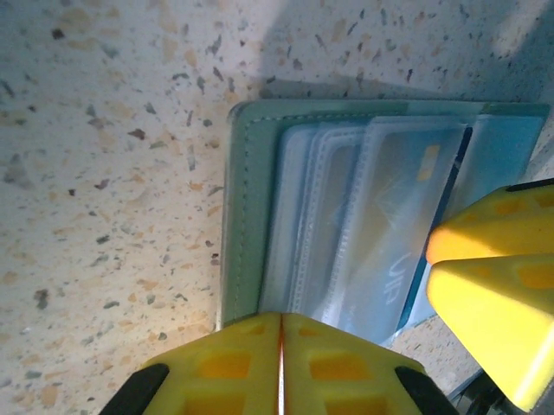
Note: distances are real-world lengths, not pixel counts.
Euclidean pixel column 99, row 343–pixel column 125, row 277	17 mm
Euclidean pixel column 507, row 209–pixel column 484, row 67	52 mm
Euclidean pixel column 450, row 55–pixel column 367, row 56	37 mm
farther one between pixel column 520, row 202 and pixel column 367, row 56	pixel column 520, row 202
pixel column 125, row 277 camera depth	70 mm
farther from camera (pixel column 484, row 67 vs pixel column 99, row 343)	pixel column 484, row 67
depth reading for pixel column 507, row 209	122 mm
